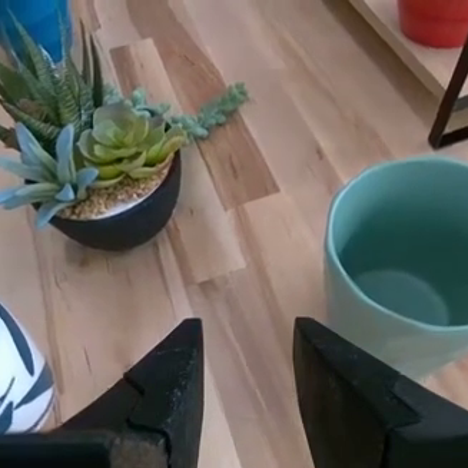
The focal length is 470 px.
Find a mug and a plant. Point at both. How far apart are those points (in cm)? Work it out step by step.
Mug: pixel (437, 248), depth ≈ 25.1 cm
Plant: pixel (129, 145), depth ≈ 27.3 cm
Difference in the image plane ≈ 18.1 cm
Depth difference = 27.3 - 25.1 = 2.2 cm
Distance = √(difference in the image plane² + depth difference²) = √(18.1² + 2.2²) = 18.2 cm
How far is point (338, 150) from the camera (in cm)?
35.0
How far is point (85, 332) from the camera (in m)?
0.299
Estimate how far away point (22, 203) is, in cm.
24.8
